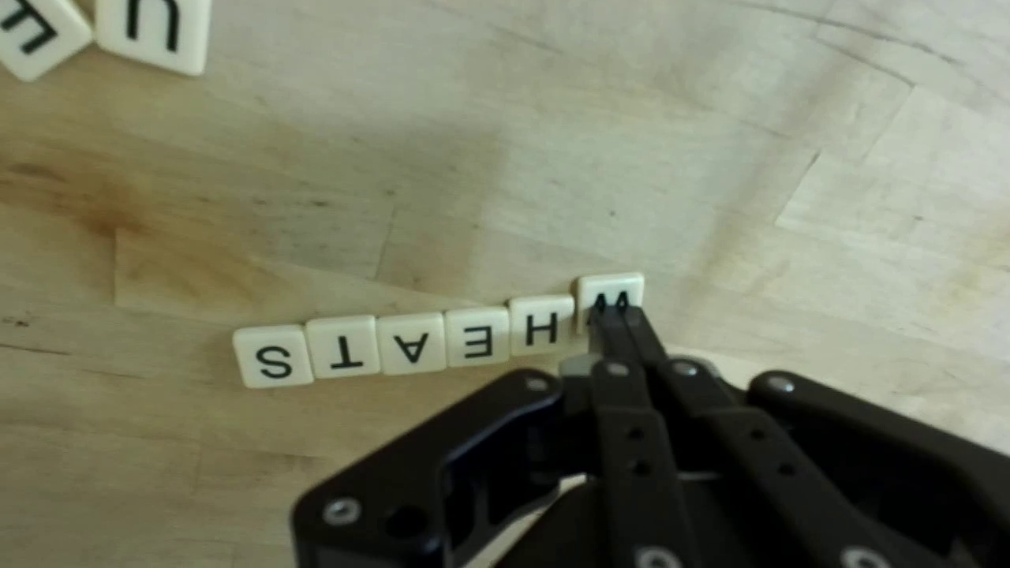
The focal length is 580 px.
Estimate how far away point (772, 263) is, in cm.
17.4
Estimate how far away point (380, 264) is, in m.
0.153
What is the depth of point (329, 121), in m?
0.132
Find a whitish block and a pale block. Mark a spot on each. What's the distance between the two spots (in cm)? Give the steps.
Whitish block: pixel (271, 349), depth ≈ 15.8 cm
Pale block: pixel (412, 334), depth ≈ 16.3 cm
Offset in the image plane ≈ 3.8 cm
Depth offset = 16.3 − 15.8 = 0.5 cm
Total distance = √(offset in the image plane² + depth offset²) = √(3.8² + 0.5²) = 3.8 cm
